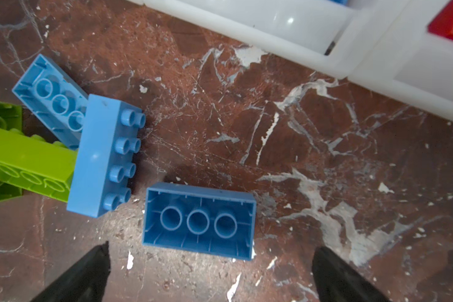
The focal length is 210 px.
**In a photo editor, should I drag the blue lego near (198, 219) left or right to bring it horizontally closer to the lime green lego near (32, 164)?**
Left

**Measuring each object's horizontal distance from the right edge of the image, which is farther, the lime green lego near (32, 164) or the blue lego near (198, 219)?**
The lime green lego

